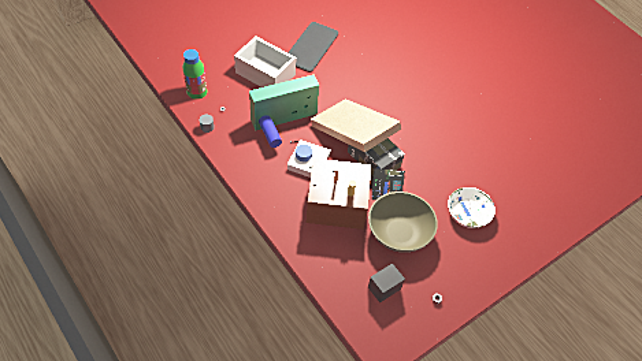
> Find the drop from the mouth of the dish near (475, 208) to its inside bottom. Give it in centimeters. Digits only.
2.2
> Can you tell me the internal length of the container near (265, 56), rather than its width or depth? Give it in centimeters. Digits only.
9.6
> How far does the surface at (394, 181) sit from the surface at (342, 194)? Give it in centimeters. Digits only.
13.6
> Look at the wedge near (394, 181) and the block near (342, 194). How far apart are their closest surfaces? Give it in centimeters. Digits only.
1.0
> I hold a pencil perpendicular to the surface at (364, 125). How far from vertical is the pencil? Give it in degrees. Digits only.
25
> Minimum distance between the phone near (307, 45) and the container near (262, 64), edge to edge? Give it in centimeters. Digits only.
1.4
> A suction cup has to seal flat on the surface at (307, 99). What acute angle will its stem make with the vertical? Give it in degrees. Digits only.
89
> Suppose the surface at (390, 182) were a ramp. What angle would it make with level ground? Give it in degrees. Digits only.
44
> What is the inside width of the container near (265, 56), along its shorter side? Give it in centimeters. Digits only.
6.5
